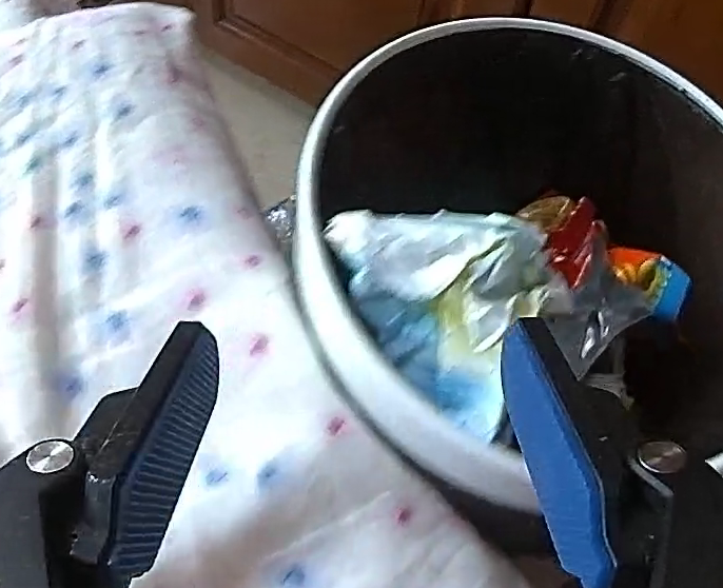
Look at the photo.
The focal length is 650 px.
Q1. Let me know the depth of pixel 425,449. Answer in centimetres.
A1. 17.9 cm, roughly.

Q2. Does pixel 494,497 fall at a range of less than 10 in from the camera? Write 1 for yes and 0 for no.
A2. 1

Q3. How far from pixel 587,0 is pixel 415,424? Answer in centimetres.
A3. The distance is about 45.3 cm.

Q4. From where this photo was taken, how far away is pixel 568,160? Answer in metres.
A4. Roughly 0.302 m from the viewpoint.

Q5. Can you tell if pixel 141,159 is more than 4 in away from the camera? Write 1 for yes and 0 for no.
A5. 1

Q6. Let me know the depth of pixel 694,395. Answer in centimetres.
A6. Depth: 26.2 cm.

